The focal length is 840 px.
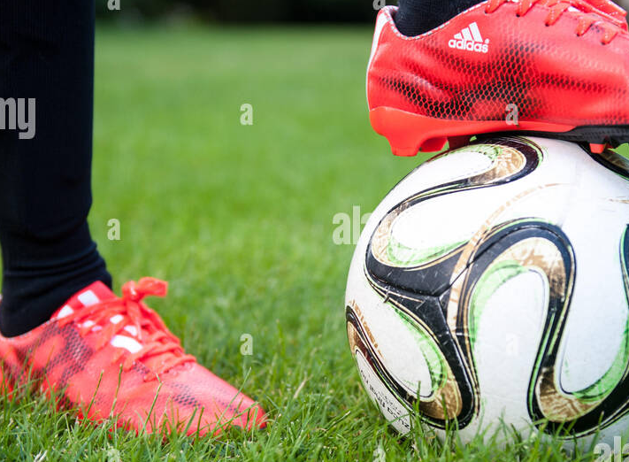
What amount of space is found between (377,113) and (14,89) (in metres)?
0.81

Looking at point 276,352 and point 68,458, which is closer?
point 68,458

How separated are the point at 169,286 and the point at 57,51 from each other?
4.36 feet

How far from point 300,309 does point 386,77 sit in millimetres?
1095

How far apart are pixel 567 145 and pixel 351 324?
605mm

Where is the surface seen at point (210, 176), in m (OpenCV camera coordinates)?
(-0.63, -0.33, 5.20)

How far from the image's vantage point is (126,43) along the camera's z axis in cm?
1993

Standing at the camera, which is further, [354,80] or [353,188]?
[354,80]

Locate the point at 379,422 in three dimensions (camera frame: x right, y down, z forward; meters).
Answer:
(0.15, 0.44, 1.91)

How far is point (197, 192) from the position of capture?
476 cm

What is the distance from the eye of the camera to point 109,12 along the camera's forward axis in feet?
119

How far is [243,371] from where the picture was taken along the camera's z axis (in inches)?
89.2

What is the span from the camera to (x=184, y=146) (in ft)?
20.3

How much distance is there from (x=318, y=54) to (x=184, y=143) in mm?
10482

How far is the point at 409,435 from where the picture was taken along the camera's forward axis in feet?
5.76

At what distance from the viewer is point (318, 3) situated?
133ft

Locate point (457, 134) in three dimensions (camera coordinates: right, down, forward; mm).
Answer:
(319, -213, 1857)

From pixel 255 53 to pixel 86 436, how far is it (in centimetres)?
1557

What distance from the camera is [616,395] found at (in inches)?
62.9

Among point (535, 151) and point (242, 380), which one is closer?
point (535, 151)

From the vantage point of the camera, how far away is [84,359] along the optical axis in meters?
2.01

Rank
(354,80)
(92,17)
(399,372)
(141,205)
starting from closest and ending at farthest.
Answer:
(399,372) → (92,17) → (141,205) → (354,80)

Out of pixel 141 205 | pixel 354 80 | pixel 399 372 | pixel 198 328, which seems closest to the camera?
pixel 399 372
